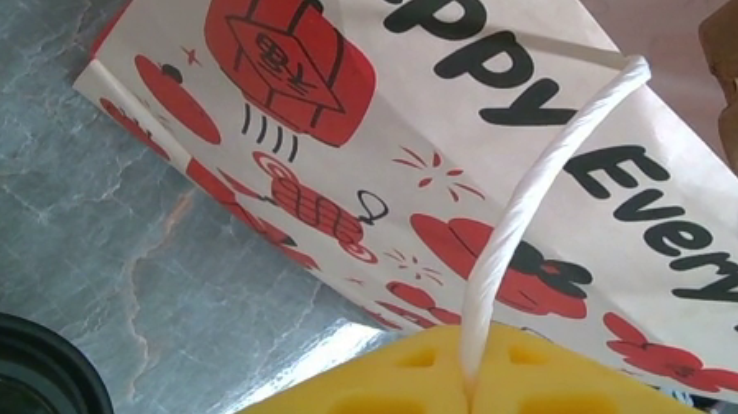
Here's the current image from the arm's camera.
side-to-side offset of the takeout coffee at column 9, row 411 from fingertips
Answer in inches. left: 4.9
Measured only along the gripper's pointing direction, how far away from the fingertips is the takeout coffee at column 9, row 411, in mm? 50
